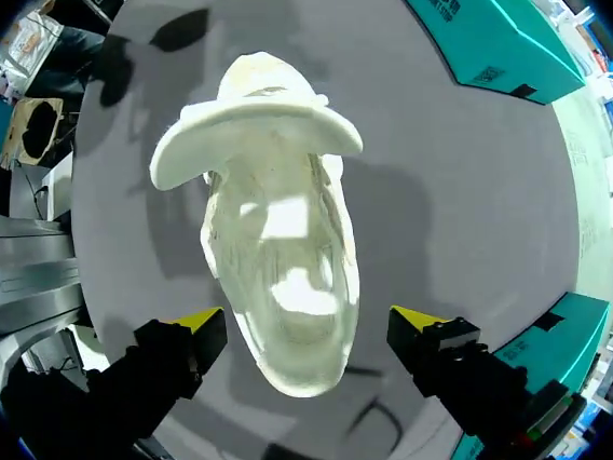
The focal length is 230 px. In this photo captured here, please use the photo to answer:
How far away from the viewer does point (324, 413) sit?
0.750 ft

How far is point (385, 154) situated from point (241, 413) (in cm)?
37.2

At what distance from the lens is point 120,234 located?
0.225m

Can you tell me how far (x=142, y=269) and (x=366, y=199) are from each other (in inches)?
10.71

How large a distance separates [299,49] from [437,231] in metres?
0.273

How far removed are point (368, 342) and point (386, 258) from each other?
9.7cm

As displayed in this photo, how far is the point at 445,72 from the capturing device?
217 mm

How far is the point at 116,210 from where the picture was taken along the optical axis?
0.224 meters

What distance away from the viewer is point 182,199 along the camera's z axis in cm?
22.4

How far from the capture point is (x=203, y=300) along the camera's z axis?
8.90 inches

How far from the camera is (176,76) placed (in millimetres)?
221

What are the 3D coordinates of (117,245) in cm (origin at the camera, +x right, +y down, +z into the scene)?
(-25.0, 2.1, 22.5)

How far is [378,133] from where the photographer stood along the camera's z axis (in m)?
0.221

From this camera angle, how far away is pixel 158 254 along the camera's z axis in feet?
0.739

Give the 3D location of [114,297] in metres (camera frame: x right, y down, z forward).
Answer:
(-0.269, 0.095, 0.227)

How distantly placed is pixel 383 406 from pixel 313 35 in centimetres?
50.3

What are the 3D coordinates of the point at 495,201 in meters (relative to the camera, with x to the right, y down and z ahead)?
(0.245, -0.037, 0.220)

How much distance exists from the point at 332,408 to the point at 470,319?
21.2 cm
